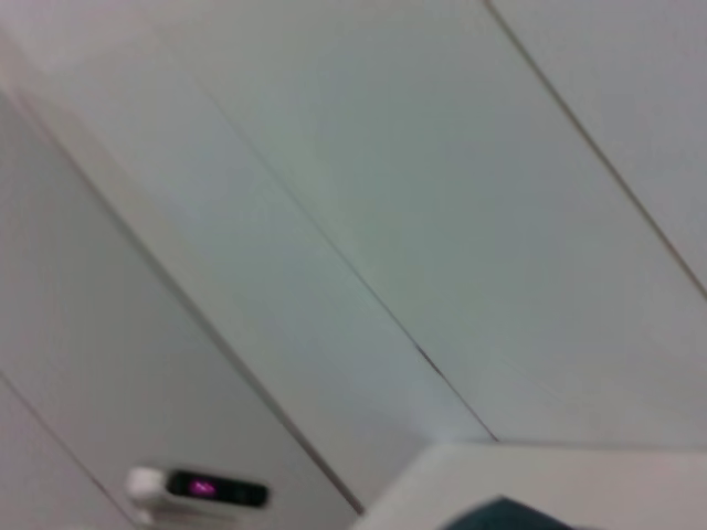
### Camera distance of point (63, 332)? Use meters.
1.480

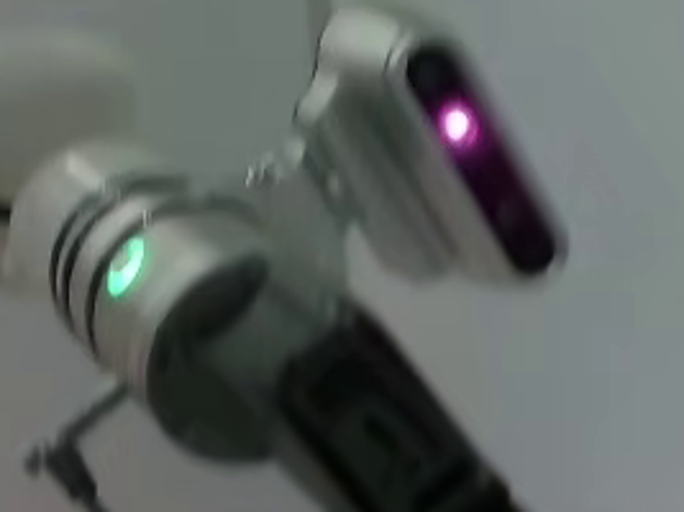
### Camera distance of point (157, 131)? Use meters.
1.558

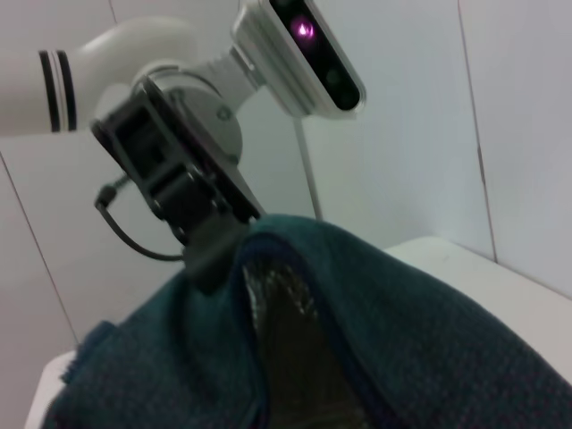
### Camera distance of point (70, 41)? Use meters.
1.360

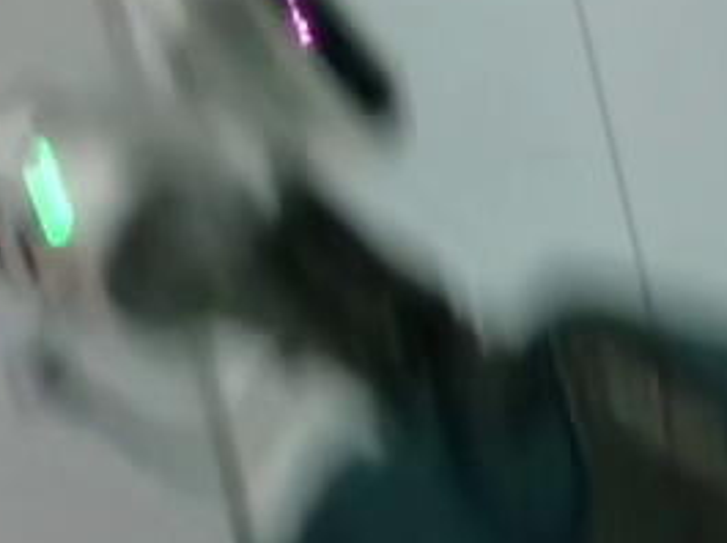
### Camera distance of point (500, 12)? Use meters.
0.894

